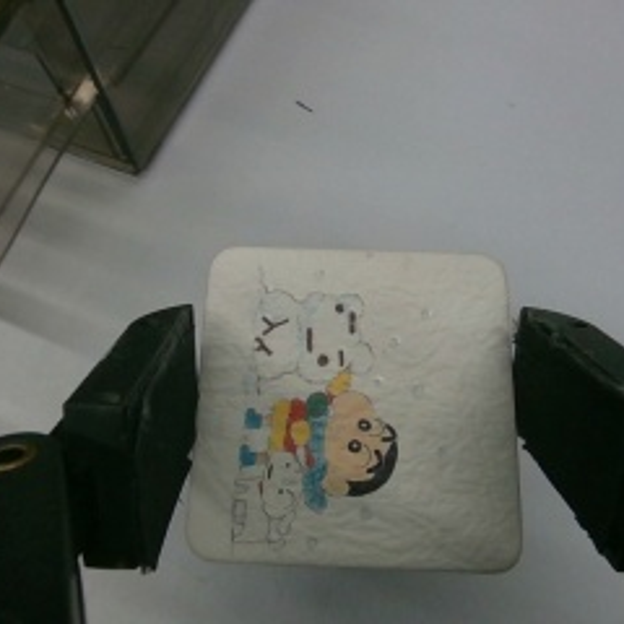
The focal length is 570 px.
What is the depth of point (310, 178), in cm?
18.1
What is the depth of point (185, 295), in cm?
16.6
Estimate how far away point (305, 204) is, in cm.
17.7
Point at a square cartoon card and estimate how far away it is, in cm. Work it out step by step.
Location: (354, 456)
Edges: (352, 566), (363, 252)
Size in the image = √((363 - 352)² + (566 - 252)²) = 314 px
Real size ≈ 4.8 cm
Distance from the camera = focal length · real size / size in the image = 570 · 4.8 / 314 = 8.7 cm
